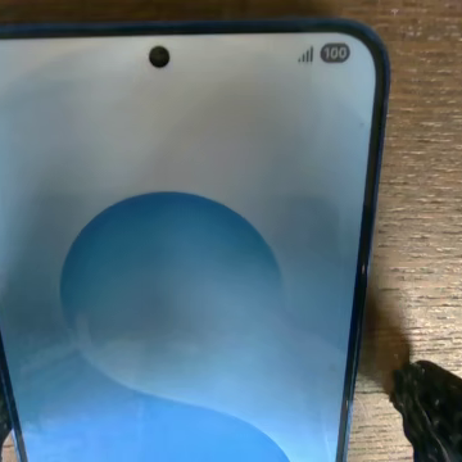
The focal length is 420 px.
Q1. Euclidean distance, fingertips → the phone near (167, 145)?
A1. It's 5.4 cm.

